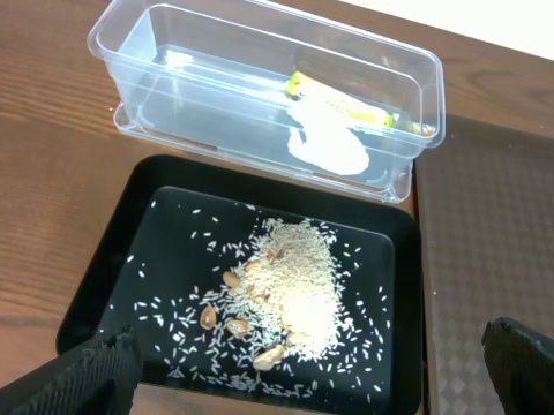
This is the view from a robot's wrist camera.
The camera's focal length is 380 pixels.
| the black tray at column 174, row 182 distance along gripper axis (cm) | 26.9 |
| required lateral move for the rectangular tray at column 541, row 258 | right |
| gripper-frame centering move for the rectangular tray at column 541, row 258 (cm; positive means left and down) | -26.3, 16.5 |
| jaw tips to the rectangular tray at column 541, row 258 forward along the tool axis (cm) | 28.3 |
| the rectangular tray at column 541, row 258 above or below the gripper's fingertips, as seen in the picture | above |
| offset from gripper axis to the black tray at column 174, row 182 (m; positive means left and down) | 0.132, 0.067 |
